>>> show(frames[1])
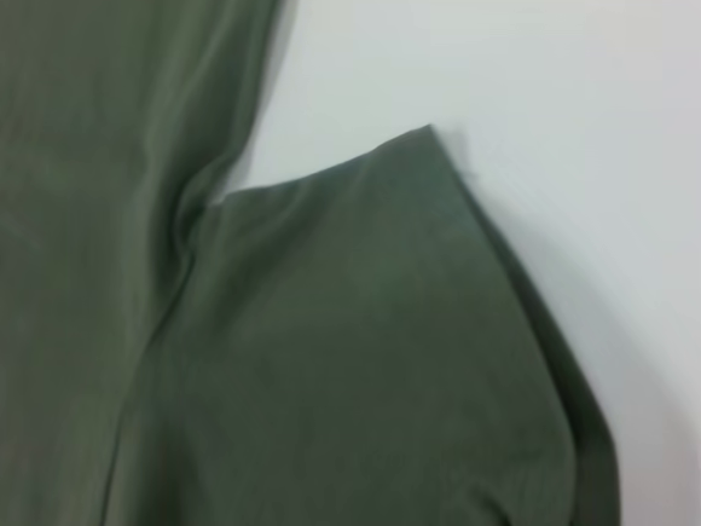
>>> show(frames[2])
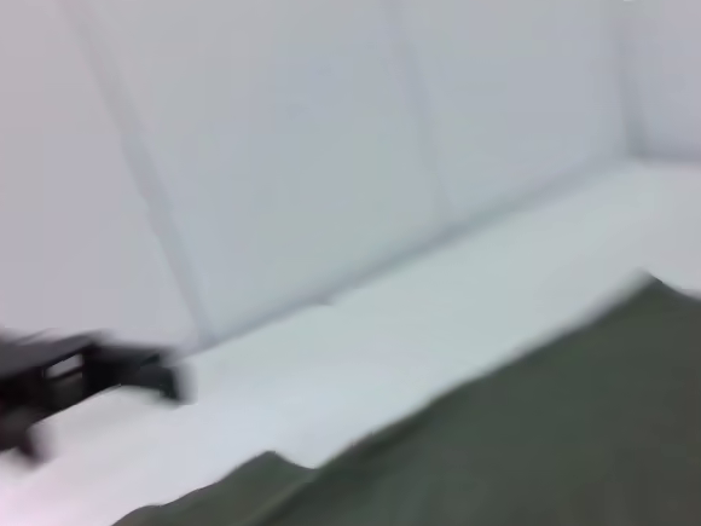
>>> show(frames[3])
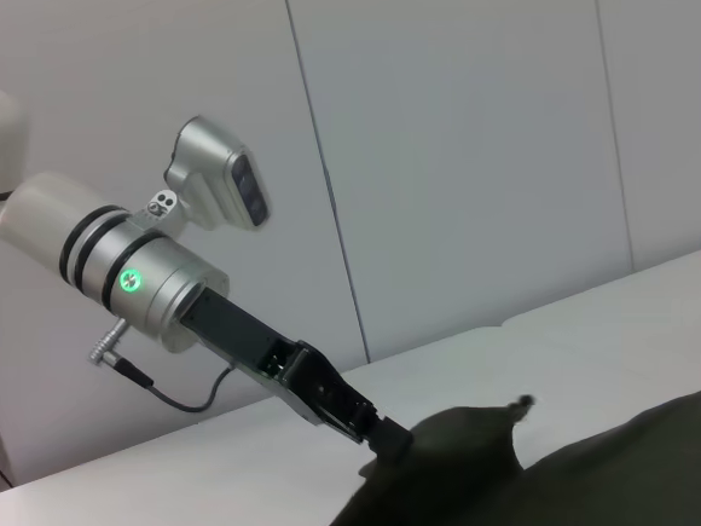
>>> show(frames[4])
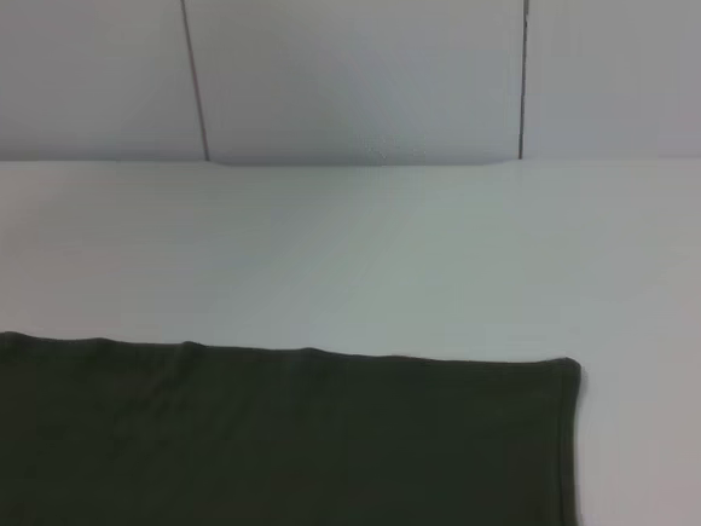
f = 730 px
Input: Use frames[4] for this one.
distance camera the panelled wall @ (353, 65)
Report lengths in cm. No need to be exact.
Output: 83 centimeters
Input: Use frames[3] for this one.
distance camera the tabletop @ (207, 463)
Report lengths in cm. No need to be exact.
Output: 69 centimeters
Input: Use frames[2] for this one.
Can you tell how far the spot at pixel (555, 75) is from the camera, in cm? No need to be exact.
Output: 109 centimeters
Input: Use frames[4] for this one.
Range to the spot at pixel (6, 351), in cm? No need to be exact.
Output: 52 centimeters
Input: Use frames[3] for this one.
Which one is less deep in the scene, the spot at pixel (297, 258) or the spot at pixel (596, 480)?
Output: the spot at pixel (596, 480)
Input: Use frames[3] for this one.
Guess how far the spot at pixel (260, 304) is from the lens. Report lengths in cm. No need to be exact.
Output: 82 centimeters
